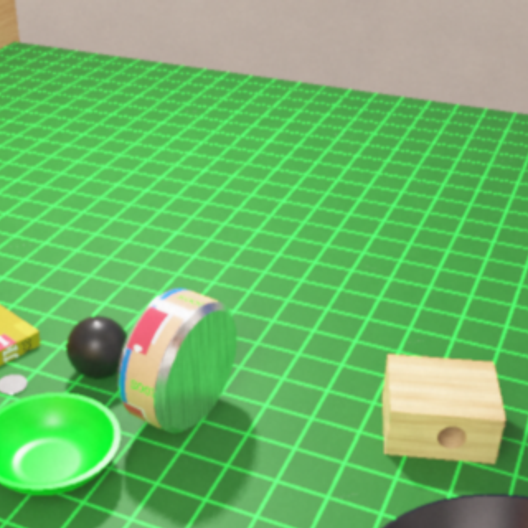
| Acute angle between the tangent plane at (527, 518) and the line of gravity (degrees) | 32 degrees |
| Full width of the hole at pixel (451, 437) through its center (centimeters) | 1.7 cm |
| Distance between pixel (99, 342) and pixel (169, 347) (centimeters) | 8.5 cm |
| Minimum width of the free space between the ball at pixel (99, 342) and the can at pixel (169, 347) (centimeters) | 3.2 cm |
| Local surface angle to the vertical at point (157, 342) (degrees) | 49 degrees |
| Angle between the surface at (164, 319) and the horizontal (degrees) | 21 degrees |
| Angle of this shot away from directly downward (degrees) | 60 degrees |
